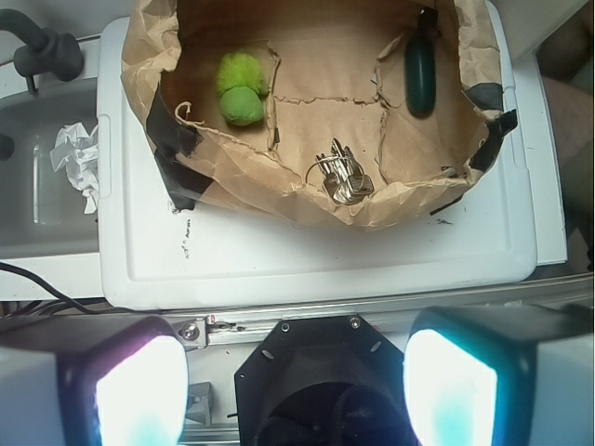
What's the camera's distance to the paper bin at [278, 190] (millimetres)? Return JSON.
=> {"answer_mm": 170}
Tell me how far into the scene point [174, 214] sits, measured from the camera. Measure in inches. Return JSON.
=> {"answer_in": 11.3}
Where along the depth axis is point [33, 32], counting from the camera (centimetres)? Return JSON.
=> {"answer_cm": 25.7}
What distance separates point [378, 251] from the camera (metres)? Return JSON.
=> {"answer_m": 0.280}
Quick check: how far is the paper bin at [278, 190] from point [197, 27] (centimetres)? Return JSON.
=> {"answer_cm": 21.8}
